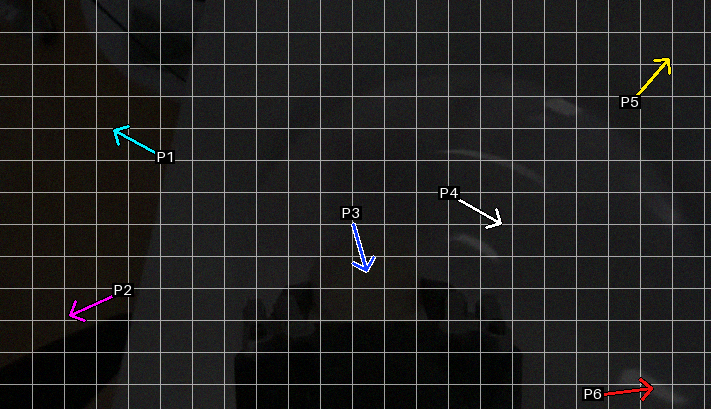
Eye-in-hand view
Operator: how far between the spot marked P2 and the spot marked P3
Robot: Around 139.9 centimeters, point to point.
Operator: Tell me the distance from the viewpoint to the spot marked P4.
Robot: 26.6 centimeters.
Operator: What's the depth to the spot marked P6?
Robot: I'd estimate 25.8 centimeters.
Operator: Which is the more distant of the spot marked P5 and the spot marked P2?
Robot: My answer is the spot marked P2.
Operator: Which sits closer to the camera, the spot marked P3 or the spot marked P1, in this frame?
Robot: Pretty sure it's the spot marked P3.
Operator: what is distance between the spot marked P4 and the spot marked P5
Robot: That's roughly 16.2 centimeters.
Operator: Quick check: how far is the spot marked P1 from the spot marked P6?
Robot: I'd say 134.6 centimeters.
